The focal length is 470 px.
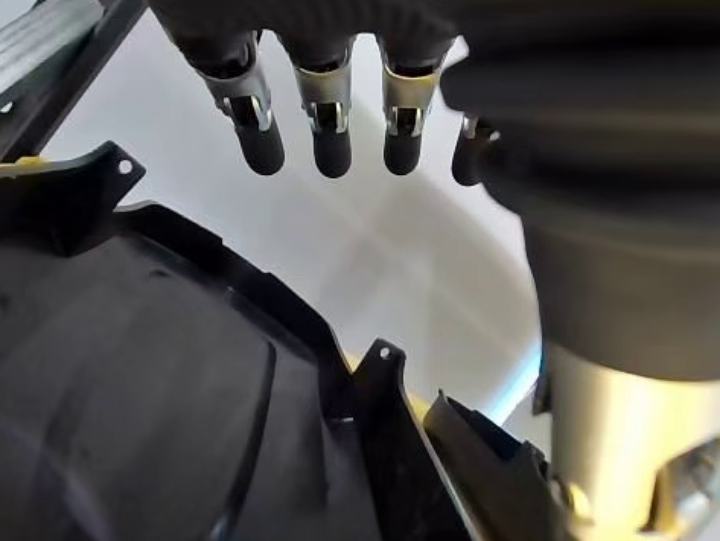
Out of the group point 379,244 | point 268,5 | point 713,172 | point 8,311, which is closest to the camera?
point 713,172

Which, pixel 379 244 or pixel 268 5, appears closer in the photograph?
pixel 268 5

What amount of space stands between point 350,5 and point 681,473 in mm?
93

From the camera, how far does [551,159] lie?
0.062m

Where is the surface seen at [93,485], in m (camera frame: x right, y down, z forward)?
(-0.069, 0.055, 0.121)

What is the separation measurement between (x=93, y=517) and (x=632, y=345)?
0.123m

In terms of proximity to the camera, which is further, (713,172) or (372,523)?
(372,523)

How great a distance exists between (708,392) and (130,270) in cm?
21.3

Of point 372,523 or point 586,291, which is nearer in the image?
point 586,291

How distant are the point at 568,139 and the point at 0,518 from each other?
12.9cm

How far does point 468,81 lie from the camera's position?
66 mm

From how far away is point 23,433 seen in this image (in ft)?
0.389

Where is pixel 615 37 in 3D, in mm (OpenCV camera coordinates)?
(27, -24, 51)

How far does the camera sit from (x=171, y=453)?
14.6 cm

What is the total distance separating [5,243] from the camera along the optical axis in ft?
0.500

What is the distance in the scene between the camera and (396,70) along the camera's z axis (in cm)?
15.3

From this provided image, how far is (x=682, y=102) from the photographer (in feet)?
0.162

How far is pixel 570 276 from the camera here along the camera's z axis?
0.217 feet

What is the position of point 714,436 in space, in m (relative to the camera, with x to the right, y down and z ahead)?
(0.055, 0.026, 0.074)

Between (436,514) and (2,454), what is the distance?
113 millimetres

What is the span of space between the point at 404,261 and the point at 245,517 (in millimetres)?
545

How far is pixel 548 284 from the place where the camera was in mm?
71

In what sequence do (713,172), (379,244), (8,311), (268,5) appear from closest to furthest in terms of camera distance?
(713,172), (268,5), (8,311), (379,244)
